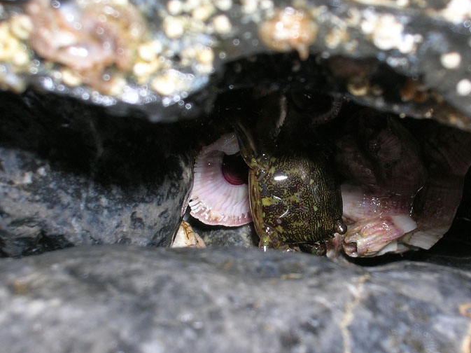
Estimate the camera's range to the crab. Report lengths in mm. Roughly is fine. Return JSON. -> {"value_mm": 172}
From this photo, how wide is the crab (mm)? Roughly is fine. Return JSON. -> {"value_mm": 29}
